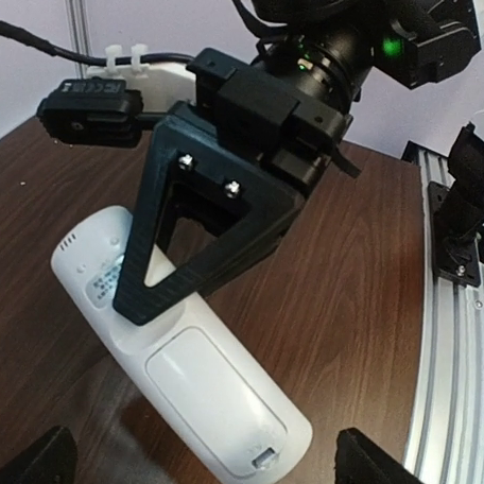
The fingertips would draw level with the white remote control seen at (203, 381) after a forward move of 4 centimetres.
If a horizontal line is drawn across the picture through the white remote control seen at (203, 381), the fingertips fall below it.
